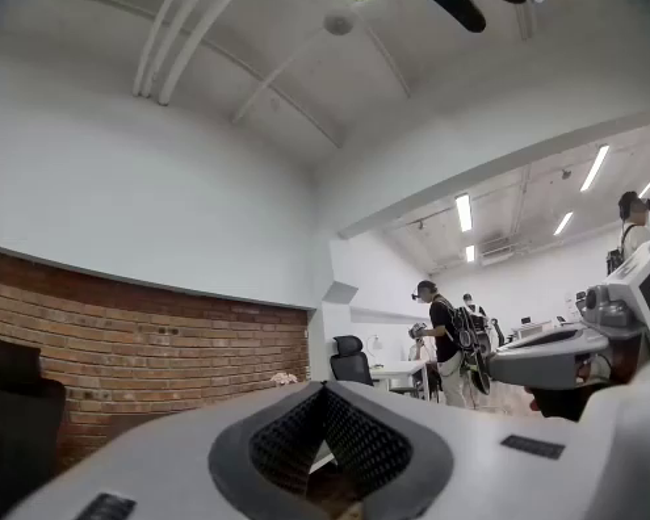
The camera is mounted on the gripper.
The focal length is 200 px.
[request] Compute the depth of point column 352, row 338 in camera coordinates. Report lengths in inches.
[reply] around 63.8 inches
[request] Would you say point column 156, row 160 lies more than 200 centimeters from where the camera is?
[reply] no
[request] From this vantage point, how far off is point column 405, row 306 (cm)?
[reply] around 335.9 centimeters
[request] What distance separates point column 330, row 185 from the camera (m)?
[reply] around 2.183 meters
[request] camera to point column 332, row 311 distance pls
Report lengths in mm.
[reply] around 1750 millimeters
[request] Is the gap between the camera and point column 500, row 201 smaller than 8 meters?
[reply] yes
